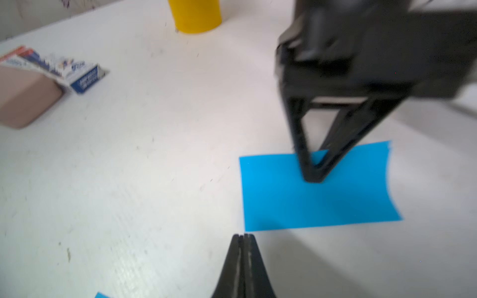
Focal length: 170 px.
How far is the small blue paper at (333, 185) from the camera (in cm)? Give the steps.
Real size ≈ 12.2 cm
Edges: (242, 193), (386, 181)
Apparent size = √((386 - 242)² + (193 - 181)²) = 144 px
Depth = focal length · real size / apparent size = 170 · 12.2 / 144 = 14.4 cm
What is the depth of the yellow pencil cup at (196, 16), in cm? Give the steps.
Real size ≈ 8.3 cm
Edges: (173, 16), (220, 16)
Apparent size = 220 - 173 = 47 px
Depth = focal length · real size / apparent size = 170 · 8.3 / 47 = 30.0 cm
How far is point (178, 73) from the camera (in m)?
0.24
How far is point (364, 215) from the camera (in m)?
0.13
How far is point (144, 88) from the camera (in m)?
0.23
